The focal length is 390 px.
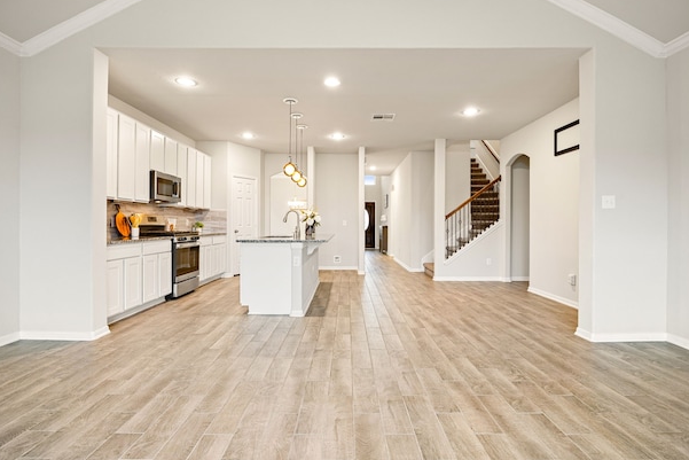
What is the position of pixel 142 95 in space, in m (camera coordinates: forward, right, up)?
(5.10, -2.65, 1.77)

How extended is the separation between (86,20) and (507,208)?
7.04 metres

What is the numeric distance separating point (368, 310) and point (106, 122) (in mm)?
3588

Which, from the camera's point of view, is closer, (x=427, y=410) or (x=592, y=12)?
(x=427, y=410)

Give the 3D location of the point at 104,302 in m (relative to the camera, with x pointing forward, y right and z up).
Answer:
(3.88, -2.39, -0.72)

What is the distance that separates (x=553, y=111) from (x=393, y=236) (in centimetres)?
725

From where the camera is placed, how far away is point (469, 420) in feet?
7.08

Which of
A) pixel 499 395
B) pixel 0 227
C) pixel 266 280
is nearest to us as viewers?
pixel 499 395

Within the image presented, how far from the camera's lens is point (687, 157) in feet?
11.5

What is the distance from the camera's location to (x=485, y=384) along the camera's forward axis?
266cm

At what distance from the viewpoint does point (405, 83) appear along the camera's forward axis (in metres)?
4.59

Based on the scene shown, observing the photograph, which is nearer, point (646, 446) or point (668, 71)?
point (646, 446)

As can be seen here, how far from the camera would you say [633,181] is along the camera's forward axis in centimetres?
367

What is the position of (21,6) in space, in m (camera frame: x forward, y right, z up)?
(3.30, -2.76, 1.91)

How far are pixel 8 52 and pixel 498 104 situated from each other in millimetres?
5586

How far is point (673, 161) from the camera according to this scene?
3.63 m

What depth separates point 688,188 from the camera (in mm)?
3500

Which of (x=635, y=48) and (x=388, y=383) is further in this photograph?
(x=635, y=48)

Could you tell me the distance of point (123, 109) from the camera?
5.38 m

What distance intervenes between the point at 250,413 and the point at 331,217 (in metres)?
7.53

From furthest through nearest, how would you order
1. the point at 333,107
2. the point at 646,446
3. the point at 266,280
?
1. the point at 333,107
2. the point at 266,280
3. the point at 646,446

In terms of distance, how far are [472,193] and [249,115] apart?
6.41 metres

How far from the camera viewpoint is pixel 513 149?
23.9ft
